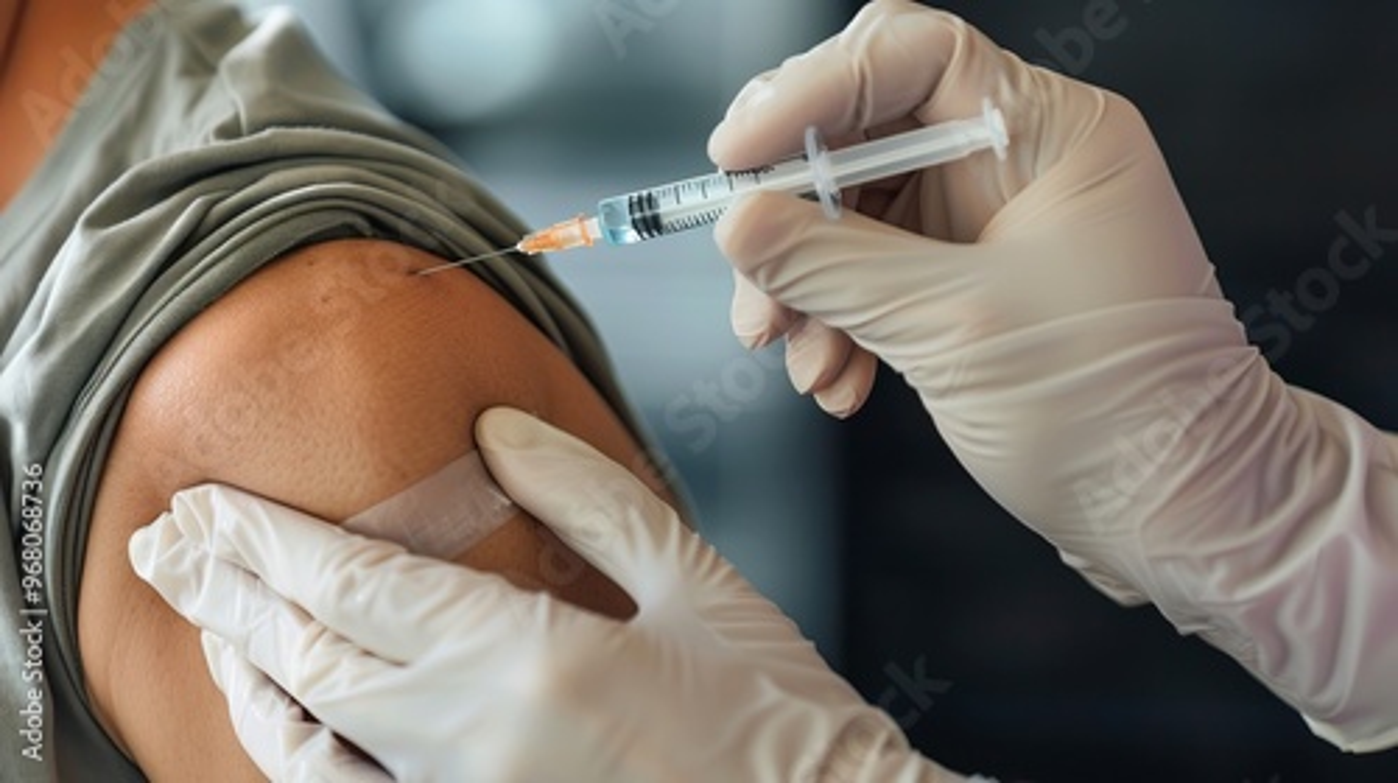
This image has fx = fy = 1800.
How wide do my fingers need to spread to hold the adhesive bandage on arm? I need it in centimetres. A rough figure will do. Don't use digits.
Two centimetres
Actual length of the syringe at 778,174, please. I need it in centimetres. A rough figure will do. Don't use digits.
Fifteen centimetres
